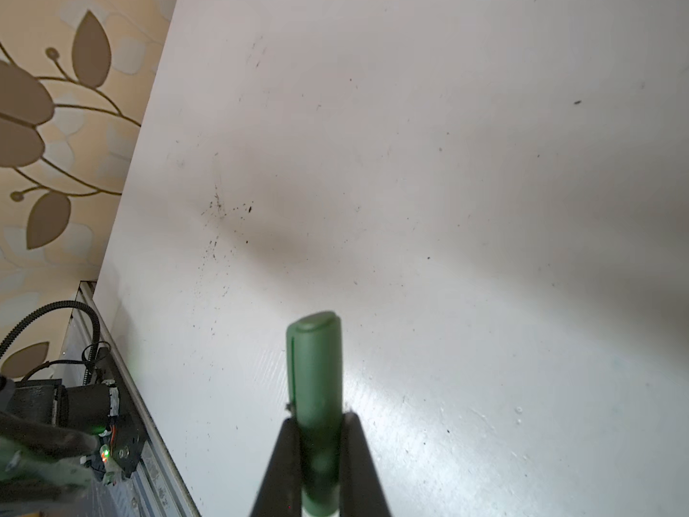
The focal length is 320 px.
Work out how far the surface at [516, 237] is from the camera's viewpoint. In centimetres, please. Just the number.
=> 19.0
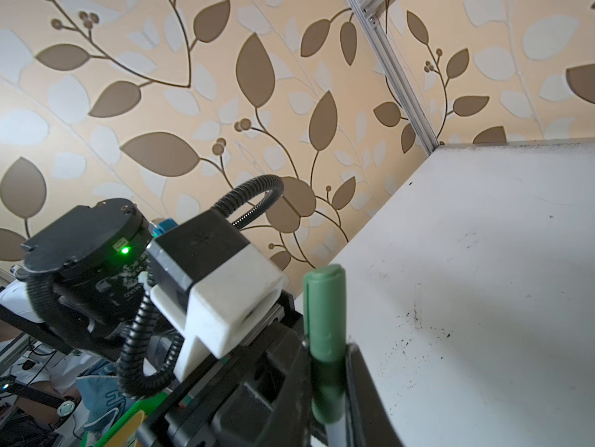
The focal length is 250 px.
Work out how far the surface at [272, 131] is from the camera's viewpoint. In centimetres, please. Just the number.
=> 67.6
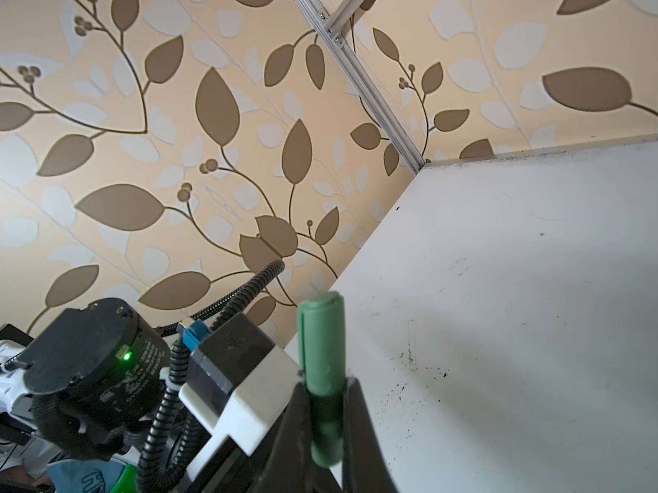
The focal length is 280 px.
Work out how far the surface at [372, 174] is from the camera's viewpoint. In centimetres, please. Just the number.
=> 82.2
